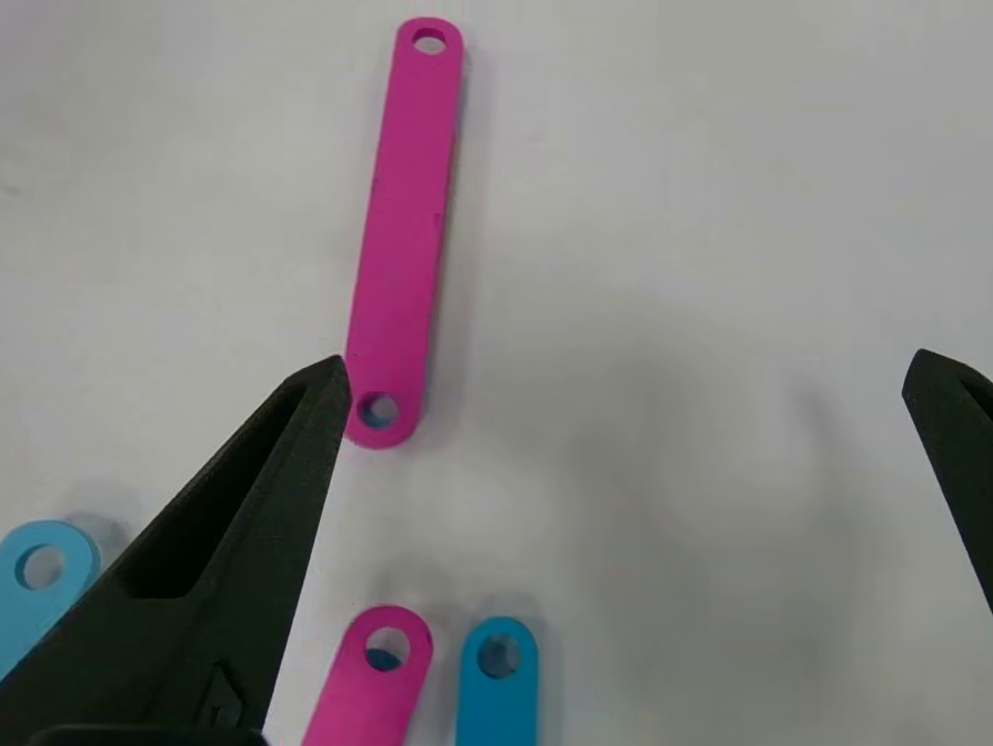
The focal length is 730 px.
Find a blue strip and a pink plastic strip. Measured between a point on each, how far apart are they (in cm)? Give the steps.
Blue strip: at (495, 729), depth ≈ 16.2 cm
Pink plastic strip: at (392, 309), depth ≈ 18.4 cm
Gap in the image plane ≈ 10.1 cm
Depth gap = 18.4 - 16.2 = 2.2 cm
Straight-line distance = √(gap in the image plane² + depth gap²) = √(10.1² + 2.2²) = 10.3 cm
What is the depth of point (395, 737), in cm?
15.6
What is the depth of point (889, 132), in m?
0.250
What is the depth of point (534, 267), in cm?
20.9
